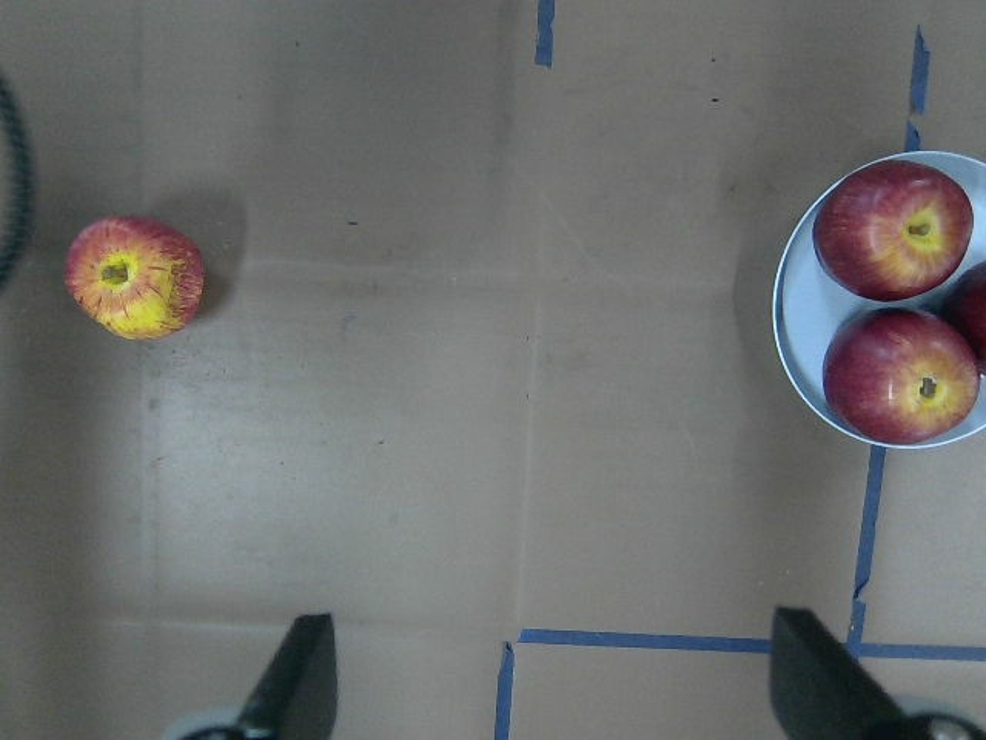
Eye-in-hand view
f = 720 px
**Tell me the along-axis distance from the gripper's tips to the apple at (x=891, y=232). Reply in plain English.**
In the gripper's forward direction, the gap from the tips to the apple at (x=891, y=232) measures 0.239 m.

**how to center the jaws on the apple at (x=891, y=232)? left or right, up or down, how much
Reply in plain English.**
Aiming the tool tip at the apple at (x=891, y=232) without moving forward requires 0.200 m to the right and 0.106 m up.

